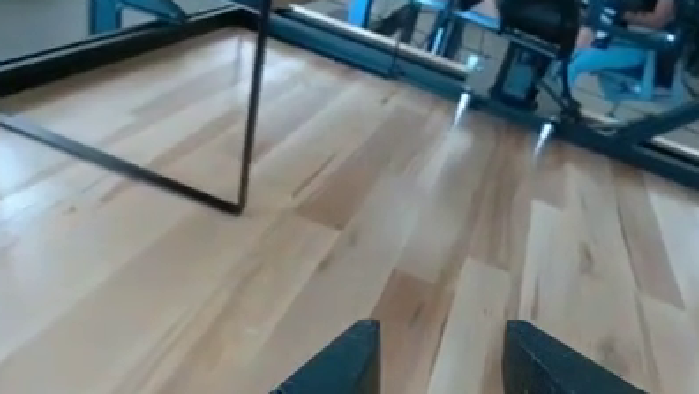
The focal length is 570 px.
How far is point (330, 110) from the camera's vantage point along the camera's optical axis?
599 mm

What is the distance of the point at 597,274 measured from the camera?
436mm

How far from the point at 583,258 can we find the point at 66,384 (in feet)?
1.235

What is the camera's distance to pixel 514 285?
15.60 inches

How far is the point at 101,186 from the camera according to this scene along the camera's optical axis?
0.386 m

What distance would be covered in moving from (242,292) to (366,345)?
0.246 metres

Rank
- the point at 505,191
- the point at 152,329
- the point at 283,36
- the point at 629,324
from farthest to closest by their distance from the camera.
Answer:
1. the point at 283,36
2. the point at 505,191
3. the point at 629,324
4. the point at 152,329

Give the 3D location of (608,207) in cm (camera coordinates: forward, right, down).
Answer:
(55.9, 26.1, 1.0)

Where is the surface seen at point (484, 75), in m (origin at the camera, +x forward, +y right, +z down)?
(0.762, 0.180, -0.161)

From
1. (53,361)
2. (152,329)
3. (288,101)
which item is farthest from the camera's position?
(288,101)

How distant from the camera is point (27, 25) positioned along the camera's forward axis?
2.907 metres

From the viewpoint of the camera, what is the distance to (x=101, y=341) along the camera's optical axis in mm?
274

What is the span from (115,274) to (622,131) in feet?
1.971

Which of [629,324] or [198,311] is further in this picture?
[629,324]

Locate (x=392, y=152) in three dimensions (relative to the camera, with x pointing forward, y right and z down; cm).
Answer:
(54.3, 4.2, -4.1)

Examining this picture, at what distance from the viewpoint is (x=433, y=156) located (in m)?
0.563

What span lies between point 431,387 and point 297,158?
0.251 meters

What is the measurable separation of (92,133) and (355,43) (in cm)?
41.0

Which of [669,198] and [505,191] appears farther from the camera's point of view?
[669,198]

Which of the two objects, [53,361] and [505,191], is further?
[505,191]

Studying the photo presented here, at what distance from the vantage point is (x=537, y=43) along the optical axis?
0.658 meters

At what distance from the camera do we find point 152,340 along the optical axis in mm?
282

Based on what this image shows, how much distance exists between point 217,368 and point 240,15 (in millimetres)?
595
